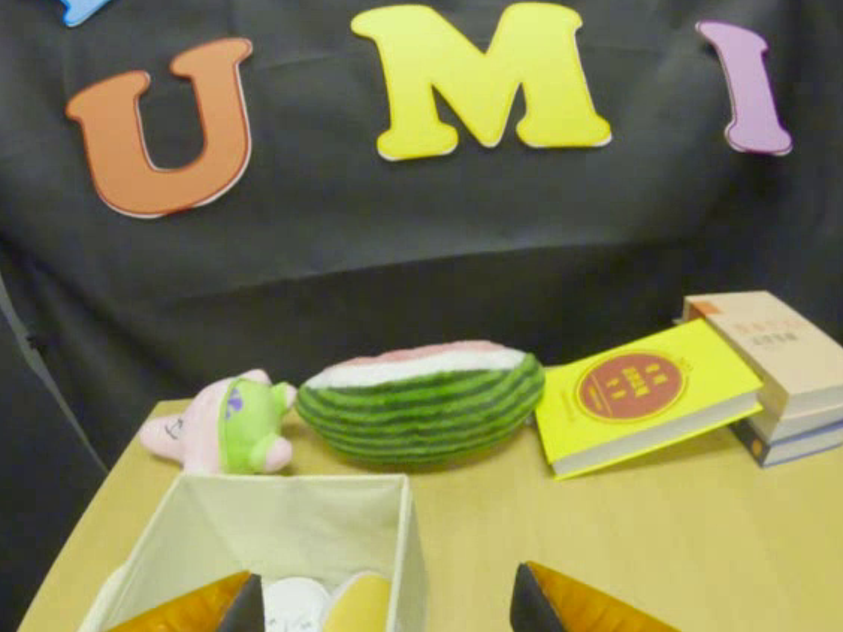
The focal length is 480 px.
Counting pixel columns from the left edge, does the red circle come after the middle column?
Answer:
yes
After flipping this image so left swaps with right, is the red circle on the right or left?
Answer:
left
